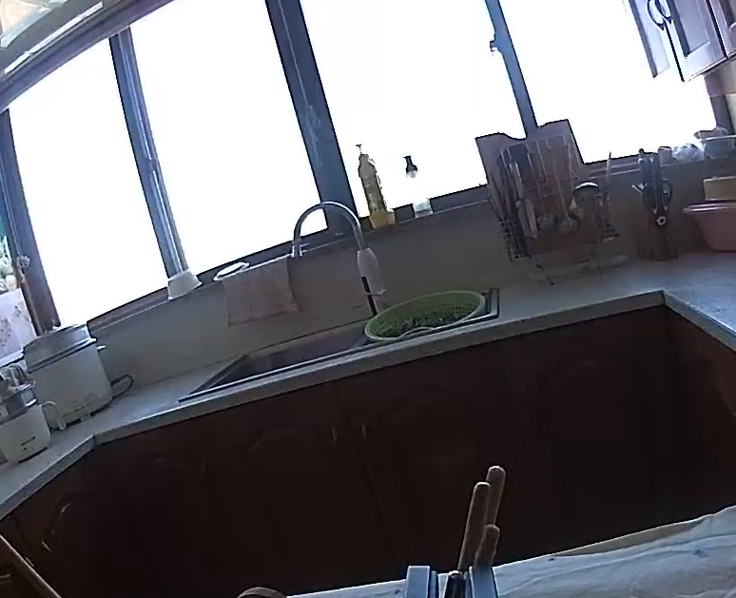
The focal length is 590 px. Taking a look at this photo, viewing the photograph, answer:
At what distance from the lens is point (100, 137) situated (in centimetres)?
208.9

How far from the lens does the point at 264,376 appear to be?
1.39m

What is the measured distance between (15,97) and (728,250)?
2663 millimetres

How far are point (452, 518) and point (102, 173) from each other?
5.965 feet

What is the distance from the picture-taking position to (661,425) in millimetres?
1106

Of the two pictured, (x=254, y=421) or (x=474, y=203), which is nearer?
(x=254, y=421)

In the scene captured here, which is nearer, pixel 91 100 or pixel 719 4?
pixel 719 4

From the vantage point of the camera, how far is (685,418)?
1.06m

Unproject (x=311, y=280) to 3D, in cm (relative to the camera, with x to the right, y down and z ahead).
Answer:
(-17.1, -5.7, 178.3)

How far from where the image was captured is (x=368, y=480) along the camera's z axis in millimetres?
1272

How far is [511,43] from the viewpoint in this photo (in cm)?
174.8

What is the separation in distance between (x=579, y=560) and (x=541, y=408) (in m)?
0.78

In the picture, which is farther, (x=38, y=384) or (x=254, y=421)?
(x=38, y=384)

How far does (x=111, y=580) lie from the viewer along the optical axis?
1279 mm

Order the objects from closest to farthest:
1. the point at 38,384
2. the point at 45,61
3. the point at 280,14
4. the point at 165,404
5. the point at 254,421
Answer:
the point at 254,421, the point at 165,404, the point at 38,384, the point at 280,14, the point at 45,61

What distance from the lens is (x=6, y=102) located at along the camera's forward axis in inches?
82.84

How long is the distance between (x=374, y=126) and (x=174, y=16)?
0.94 m

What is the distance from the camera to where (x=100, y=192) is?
83.50 inches

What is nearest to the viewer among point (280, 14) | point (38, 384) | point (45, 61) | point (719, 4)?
point (719, 4)

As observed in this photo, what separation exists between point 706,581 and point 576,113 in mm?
1673

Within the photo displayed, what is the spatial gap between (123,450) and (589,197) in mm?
1349

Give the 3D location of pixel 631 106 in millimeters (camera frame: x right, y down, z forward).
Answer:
(807, -660, 1683)

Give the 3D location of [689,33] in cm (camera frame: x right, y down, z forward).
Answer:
(72.6, -68.9, 116.1)
